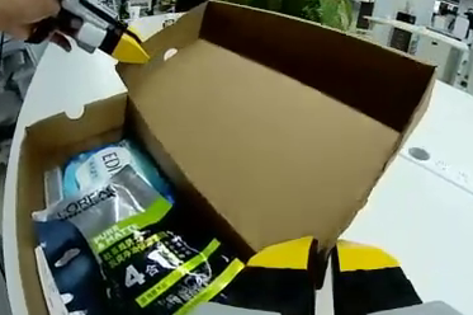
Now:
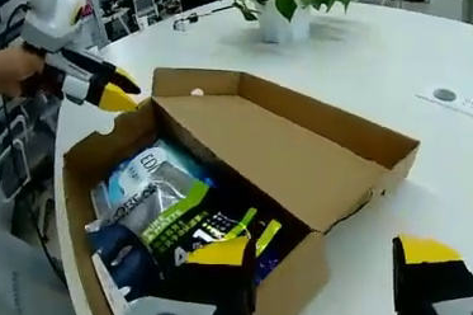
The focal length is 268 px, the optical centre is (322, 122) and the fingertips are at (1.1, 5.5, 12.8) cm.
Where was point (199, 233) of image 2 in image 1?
[155, 255]
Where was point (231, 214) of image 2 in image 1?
[191, 241]
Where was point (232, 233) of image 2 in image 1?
[192, 262]
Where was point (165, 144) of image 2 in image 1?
[130, 146]
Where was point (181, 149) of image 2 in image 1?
[147, 156]
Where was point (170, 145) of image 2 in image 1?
[136, 149]
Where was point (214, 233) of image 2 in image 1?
[172, 258]
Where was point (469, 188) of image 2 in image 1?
[431, 248]
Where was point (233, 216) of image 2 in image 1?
[194, 245]
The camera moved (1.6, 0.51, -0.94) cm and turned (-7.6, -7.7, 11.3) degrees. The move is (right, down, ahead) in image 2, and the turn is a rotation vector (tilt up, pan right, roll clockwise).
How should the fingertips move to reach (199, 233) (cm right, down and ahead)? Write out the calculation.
In image 1: (155, 255)
Lens distortion: too large to triangulate
Estimated depth ≈ 16.5 cm
Right of the camera ≈ -8.8 cm
Down from the camera ≈ 7.9 cm
From the fingertips = (right, down, depth) − fingertips = (-8.8, 7.9, 16.5) − (1.1, 5.5, 12.8) = (-9.9, 2.4, 3.7) cm
Between the fingers? no
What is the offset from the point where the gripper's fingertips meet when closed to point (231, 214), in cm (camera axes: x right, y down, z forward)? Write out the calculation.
In image 1: (191, 241)
Lens distortion: too large to triangulate
Estimated depth ≈ 18.2 cm
Right of the camera ≈ -6.7 cm
Down from the camera ≈ 6.8 cm
From the fingertips = (right, down, depth) − fingertips = (-6.7, 6.8, 18.2) − (1.1, 5.5, 12.8) = (-7.8, 1.3, 5.4) cm
Between the fingers? no
